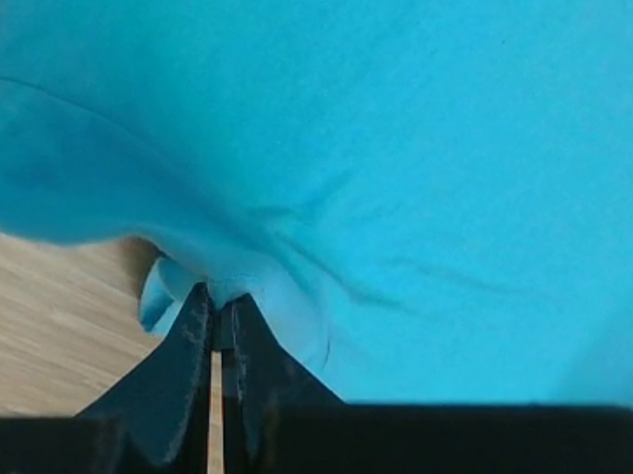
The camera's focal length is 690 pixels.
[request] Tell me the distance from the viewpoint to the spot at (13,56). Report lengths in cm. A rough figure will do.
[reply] About 21 cm.
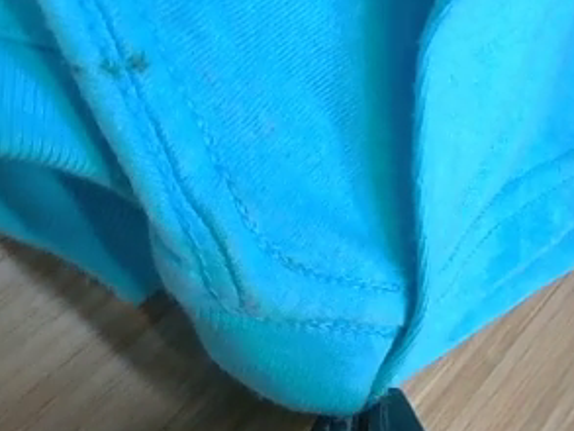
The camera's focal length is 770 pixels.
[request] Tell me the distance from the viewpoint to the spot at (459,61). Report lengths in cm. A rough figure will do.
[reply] About 11 cm.
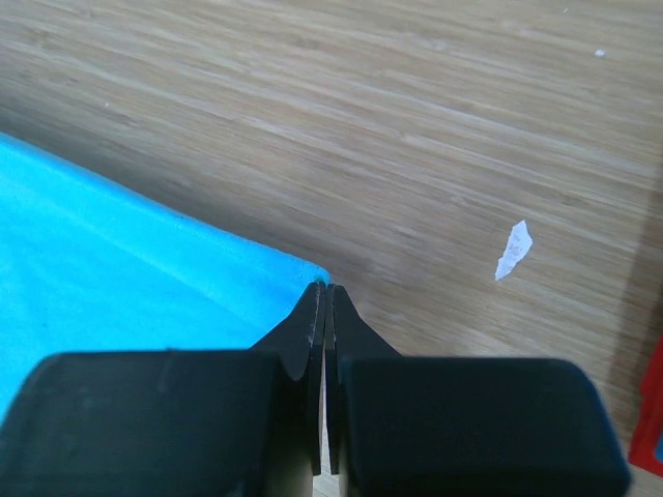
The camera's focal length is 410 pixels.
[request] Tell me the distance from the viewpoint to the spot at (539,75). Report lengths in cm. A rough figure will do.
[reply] About 19 cm.
